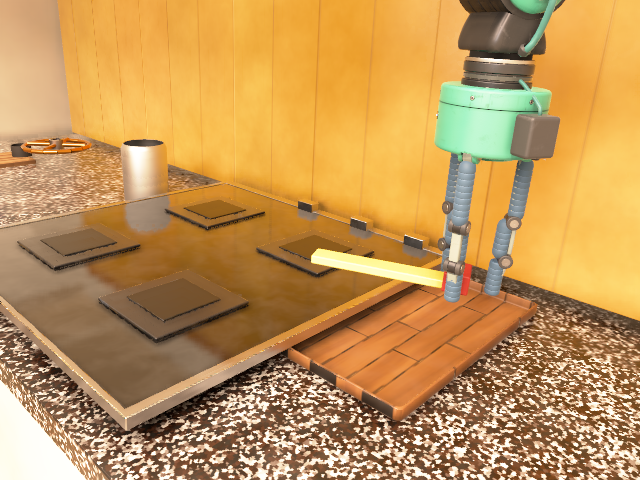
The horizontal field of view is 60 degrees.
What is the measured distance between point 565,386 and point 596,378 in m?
0.050

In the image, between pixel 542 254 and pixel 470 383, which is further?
pixel 542 254

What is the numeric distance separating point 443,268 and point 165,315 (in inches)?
14.10

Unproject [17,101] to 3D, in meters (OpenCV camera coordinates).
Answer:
(-0.992, -0.454, 1.810)

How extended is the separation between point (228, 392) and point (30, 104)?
161.9cm

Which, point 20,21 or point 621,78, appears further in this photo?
point 20,21

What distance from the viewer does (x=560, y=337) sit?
772 mm

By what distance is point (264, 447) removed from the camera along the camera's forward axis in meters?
0.543

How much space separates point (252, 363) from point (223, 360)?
34 mm

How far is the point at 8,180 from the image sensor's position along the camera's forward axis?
4.530ft

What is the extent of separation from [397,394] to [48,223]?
73.2cm

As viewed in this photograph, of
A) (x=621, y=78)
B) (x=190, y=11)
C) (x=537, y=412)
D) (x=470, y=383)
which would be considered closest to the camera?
(x=537, y=412)

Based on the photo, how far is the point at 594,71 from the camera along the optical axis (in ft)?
2.458

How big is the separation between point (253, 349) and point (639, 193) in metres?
0.553

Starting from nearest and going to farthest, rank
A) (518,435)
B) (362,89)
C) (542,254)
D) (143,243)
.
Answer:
(518,435) < (542,254) < (143,243) < (362,89)

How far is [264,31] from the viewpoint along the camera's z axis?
3.797 feet

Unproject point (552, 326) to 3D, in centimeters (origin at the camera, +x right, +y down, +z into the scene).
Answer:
(33.7, 12.5, 80.1)

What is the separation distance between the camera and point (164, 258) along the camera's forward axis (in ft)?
2.913

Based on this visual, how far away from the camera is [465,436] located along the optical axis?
0.572 meters

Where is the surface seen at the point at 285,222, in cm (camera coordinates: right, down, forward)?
(-6.7, -3.4, 107.9)

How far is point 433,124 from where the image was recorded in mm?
936

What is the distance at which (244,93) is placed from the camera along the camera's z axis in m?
1.246

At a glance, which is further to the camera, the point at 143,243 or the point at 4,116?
the point at 4,116
